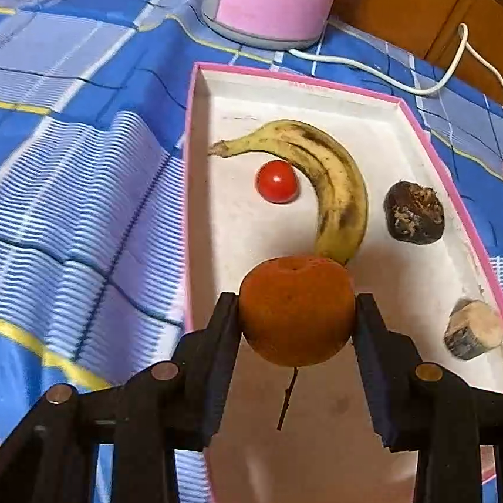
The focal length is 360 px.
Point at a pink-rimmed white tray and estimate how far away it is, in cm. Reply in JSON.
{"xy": [356, 317], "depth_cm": 10.9}
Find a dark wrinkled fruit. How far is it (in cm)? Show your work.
Position in the image: (414, 212)
Edge pixels: (409, 243), (419, 185)
Size in the image = sqrt((419 - 409)^2 + (243 - 185)^2) = 59 px
Actual size: about 4.0 cm
Distance from the camera = focal length * actual size / size in the image = 360 * 4.0 / 59 = 24.4 cm
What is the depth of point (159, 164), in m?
0.213
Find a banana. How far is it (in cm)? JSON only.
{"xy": [327, 174], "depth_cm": 22.6}
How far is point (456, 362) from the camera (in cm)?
19.3
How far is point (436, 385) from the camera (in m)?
0.070
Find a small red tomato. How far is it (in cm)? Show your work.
Position in the image: (277, 181)
Edge pixels: (267, 162), (287, 203)
Size in the image = sqrt((287 - 267)^2 + (203 - 162)^2) = 46 px
Actual size: about 2.8 cm
Distance from the camera = focal length * actual size / size in the image = 360 * 2.8 / 46 = 21.9 cm
